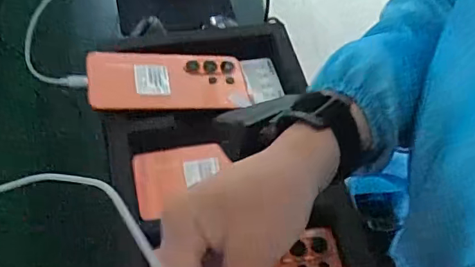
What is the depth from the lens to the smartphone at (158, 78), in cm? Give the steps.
Edges: (86, 81), (246, 81)
Real size across the line of sight ≈ 17.2 cm
Apparent size = 246 - 86 = 160 px
Focal length ≈ 490 px
Distance from the camera = focal length · real size / apparent size = 490 · 17.2 / 160 = 52.7 cm
